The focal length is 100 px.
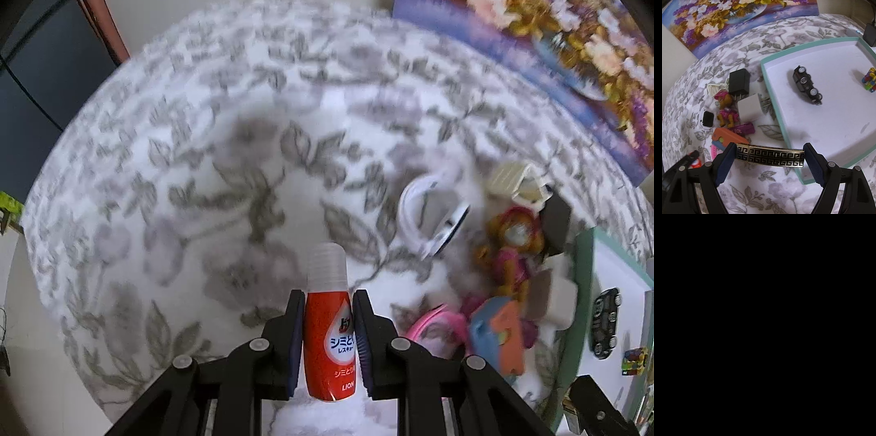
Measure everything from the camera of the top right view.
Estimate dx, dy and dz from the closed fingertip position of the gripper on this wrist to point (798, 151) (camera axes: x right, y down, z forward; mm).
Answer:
(30, -1, -28)

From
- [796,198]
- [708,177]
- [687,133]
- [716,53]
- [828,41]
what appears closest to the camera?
[708,177]

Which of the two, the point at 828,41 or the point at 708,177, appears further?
the point at 828,41

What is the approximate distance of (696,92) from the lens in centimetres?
27.3

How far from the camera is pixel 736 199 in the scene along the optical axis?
143 mm

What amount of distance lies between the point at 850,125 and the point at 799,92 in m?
0.11

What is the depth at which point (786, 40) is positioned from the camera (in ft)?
0.75

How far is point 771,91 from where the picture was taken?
0.16 m

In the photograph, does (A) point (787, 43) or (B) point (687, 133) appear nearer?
(A) point (787, 43)

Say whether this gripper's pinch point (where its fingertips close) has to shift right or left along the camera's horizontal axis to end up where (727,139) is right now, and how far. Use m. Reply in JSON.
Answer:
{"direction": "left", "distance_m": 0.071}

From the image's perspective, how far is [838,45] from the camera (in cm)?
17.4

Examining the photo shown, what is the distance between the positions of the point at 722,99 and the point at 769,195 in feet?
0.68

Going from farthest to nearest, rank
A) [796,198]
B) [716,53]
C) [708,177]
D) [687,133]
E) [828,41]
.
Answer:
[716,53]
[687,133]
[828,41]
[796,198]
[708,177]

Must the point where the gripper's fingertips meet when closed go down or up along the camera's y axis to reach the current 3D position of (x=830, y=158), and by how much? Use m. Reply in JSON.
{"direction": "down", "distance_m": 0.032}

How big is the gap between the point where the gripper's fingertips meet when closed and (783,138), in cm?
4.3

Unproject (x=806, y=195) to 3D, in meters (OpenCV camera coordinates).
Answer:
(0.066, 0.150, 0.115)

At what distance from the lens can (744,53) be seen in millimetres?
257

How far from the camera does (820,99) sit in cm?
13.6

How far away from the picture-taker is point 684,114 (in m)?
0.28

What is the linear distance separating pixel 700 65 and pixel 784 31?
37.4 centimetres

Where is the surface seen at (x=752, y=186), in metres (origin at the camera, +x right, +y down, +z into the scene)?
(-0.033, 0.151, 0.147)

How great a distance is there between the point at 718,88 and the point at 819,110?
7.92 inches

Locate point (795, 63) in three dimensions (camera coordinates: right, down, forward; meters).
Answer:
(0.056, -0.092, 0.195)

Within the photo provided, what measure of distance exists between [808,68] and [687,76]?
0.55 m

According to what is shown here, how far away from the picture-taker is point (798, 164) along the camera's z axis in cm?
9.4

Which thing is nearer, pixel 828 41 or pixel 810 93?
pixel 810 93

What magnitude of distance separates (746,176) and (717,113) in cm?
15.8
